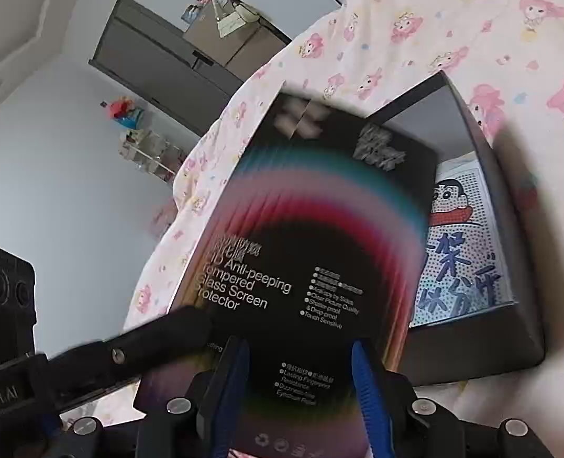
Looking at this photo, what's the depth of pixel 537,369? Answer in a sentence. It's 0.14 meters away.
How far from the camera would you say pixel 254,376 is? Tell me briefly. Somewhere near 0.12 meters.
What distance separates pixel 172,112 from pixel 254,376? Tell me briefly. 3.17 meters
Determine the distance from pixel 294,28 to pixel 537,369. Tell me briefly. Just about 1.98 meters.
Does pixel 181,81 appear deeper in the image than pixel 292,17? Yes or no? Yes.
Estimate depth: pixel 172,112. Answer in a sentence. I'd say 2.86 meters.
